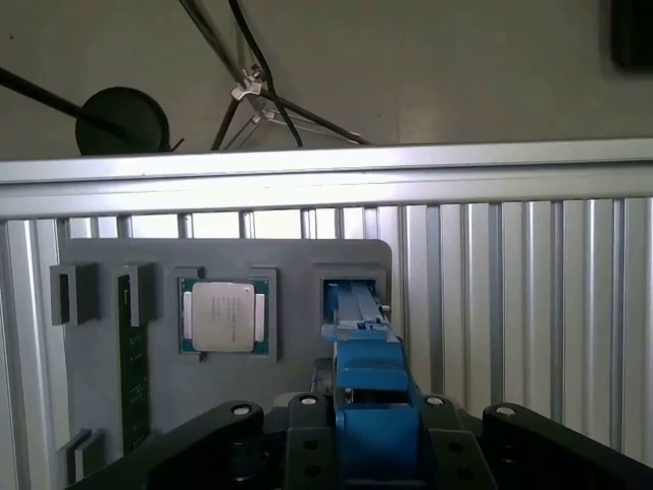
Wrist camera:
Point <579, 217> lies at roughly 0.27 m from the camera.
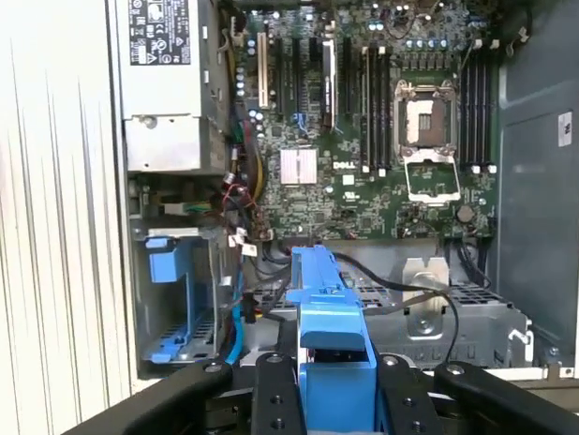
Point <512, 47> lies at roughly 0.43 m from the camera.
